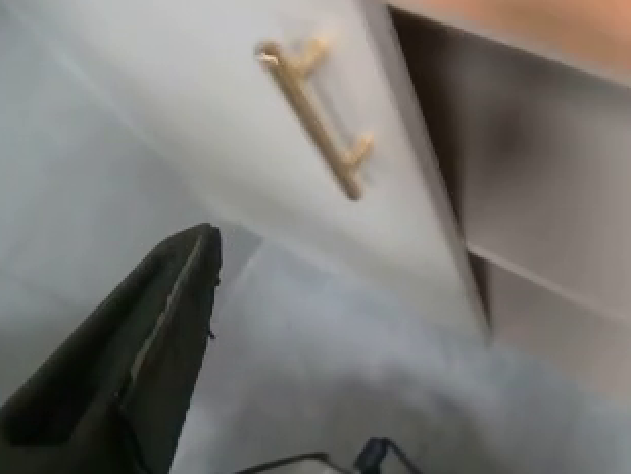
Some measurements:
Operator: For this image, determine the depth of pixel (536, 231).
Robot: About 56.5 centimetres.
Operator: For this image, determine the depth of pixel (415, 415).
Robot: About 95.5 centimetres.
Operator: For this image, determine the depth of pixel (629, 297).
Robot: About 51.4 centimetres.
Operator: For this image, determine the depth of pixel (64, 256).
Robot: About 78.0 centimetres.
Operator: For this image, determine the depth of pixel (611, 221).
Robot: About 54.7 centimetres.
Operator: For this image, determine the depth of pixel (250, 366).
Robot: About 106.3 centimetres.
